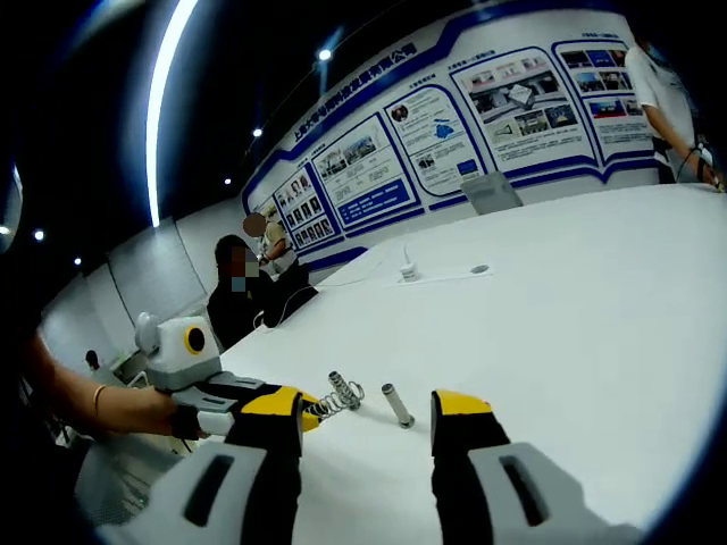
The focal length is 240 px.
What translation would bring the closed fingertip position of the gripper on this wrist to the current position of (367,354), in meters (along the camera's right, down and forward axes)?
(-0.004, 0.056, 0.242)

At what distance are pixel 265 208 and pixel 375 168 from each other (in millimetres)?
2512

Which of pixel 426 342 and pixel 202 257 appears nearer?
pixel 426 342

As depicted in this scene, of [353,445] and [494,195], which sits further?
[494,195]

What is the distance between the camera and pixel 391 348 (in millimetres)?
359

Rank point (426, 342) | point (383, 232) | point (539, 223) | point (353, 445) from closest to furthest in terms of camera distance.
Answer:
point (353, 445)
point (426, 342)
point (539, 223)
point (383, 232)

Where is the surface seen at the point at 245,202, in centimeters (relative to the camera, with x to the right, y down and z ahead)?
(-249.8, -160.8, 428.1)

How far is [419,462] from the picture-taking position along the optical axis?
16.3cm

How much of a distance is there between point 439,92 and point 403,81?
0.379m

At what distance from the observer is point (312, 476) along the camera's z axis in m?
0.180

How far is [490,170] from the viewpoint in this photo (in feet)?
5.632

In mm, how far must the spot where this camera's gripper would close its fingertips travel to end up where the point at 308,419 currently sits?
61

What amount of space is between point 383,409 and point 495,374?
132mm

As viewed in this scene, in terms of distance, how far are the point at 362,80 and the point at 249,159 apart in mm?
2697

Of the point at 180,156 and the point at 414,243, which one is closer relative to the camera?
the point at 414,243

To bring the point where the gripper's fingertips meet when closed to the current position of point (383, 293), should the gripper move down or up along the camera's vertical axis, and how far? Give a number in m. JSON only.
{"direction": "up", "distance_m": 0.031}

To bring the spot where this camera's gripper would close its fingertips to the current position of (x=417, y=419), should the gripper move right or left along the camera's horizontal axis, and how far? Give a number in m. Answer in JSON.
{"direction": "right", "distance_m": 0.047}

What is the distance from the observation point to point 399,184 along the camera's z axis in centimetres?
231.7

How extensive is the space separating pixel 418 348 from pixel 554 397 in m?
0.206

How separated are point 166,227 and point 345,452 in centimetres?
509.9

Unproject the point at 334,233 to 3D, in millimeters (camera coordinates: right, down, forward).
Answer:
(-456, -658, 3245)

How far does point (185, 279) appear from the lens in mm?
3586

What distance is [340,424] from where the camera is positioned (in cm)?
24.6

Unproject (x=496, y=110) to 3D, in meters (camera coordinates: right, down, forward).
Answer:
(1.065, -1.402, 1.380)

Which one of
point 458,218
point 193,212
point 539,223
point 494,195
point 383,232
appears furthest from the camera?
point 193,212

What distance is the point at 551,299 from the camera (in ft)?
0.893

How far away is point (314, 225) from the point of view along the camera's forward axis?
339.7cm
